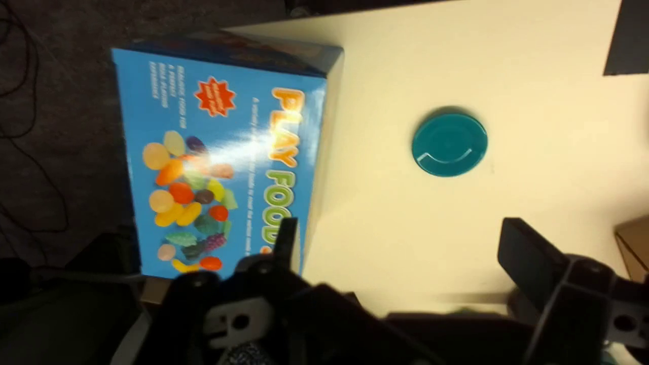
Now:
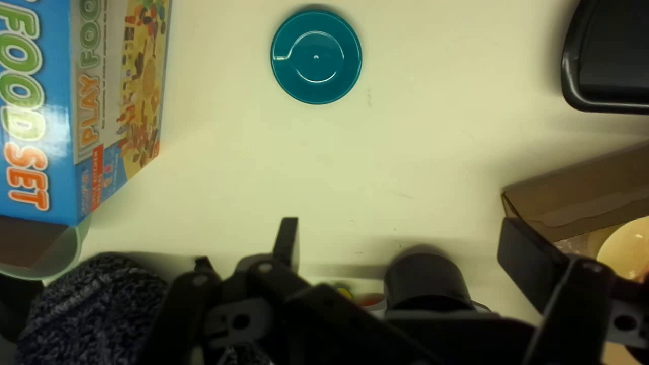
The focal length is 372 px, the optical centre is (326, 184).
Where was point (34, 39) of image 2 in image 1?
[291, 187]
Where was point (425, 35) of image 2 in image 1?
[540, 119]
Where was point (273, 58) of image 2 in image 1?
[413, 148]
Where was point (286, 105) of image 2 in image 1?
[422, 179]
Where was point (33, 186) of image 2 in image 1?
hidden
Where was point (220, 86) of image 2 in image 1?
[369, 169]
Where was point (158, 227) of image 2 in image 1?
[316, 271]
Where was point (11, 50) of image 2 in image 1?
[275, 195]
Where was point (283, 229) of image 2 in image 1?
on the gripper
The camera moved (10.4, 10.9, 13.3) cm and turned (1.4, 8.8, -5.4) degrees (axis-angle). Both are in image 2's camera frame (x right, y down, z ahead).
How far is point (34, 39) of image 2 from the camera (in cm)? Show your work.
Same point in image 1: (291, 187)
Lens distortion: small
Without the rotation = (291, 187) rotated by (-1.4, -8.8, 5.4) degrees = (232, 190)
Shift in x = 232 - 34 = 198 px
Pixels from centre = 232 - 326 = -94 px
Depth = (focal length * move right - pixels from centre * move ahead) / shift = (372 * 10.4 - (-94) * 13.3) / 198 = (3868.8 - (-1250.2)) / 198 = 5119 / 198 = 25.9 cm
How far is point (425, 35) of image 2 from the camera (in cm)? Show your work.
Same point in image 1: (540, 119)
Lens distortion: small
Without the rotation = (540, 119) rotated by (-1.4, -8.8, 5.4) degrees = (473, 149)
Shift in y = 149 - 35 = 114 px
Pixels from centre = 149 - 184 = -35 px
Depth = (focal length * move down - pixels from centre * move ahead) / shift = (372 * 10.9 - (-35) * 13.3) / 114 = (4054.8 - (-465.5)) / 114 = 4520.3 / 114 = 39.7 cm
